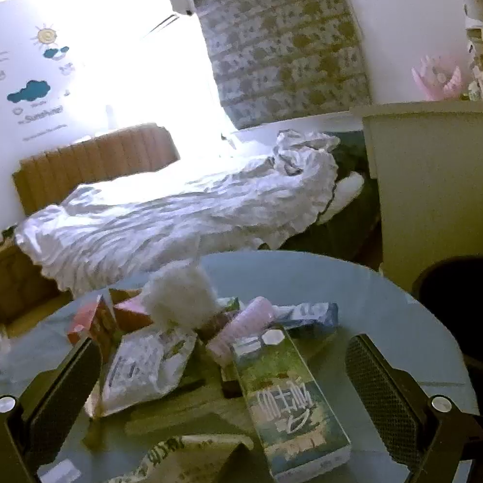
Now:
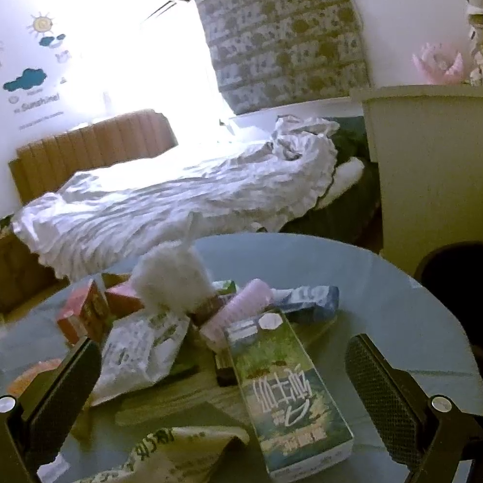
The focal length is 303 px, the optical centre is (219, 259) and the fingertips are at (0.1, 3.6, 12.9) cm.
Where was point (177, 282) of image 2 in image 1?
[185, 301]
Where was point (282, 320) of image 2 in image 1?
[284, 335]
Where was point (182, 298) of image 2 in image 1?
[190, 315]
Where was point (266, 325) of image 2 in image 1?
[269, 341]
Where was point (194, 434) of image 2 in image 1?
[202, 441]
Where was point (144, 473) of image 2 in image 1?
[155, 479]
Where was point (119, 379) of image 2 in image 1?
[129, 391]
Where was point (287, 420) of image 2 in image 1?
[289, 428]
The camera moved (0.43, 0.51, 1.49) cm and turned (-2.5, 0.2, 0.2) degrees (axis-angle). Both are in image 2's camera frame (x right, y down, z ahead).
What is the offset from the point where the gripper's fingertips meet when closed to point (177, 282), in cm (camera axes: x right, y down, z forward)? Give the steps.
Match in image 1: (185, 301)
Lens distortion: small
With the camera's turn undone = (185, 301) rotated by (2.5, -0.2, -0.2) degrees = (184, 288)
Shift in x = 184 - 177 = 7 px, too small to triangulate
Estimated depth: about 24.8 cm
Right of the camera = (x - centre x) * depth / focal length = (177 - 219) * 24.8 / 303 = -3.4 cm
Down from the camera = (y - centre y) * depth / focal length = (282 - 259) * 24.8 / 303 = 1.9 cm
From the fingertips = (right, down, depth) - fingertips = (-3.4, 1.9, 24.8) - (0.1, 3.6, 12.9) = (-3.5, -1.7, 11.9) cm
If I closed now, would that point be between the fingertips? no
